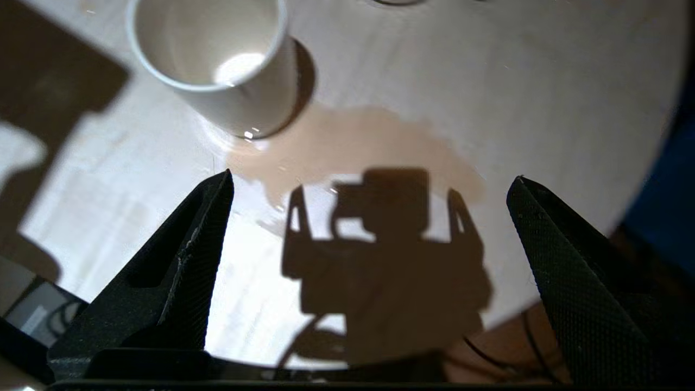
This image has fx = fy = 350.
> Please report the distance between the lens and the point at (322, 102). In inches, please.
~10.5 in
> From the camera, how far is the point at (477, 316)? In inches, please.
~9.9 in
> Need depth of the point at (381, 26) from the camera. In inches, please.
~10.8 in
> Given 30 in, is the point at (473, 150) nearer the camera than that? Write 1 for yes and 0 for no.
1
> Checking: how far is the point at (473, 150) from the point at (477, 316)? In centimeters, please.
~12.3 cm
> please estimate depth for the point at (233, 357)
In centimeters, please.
~24.1 cm
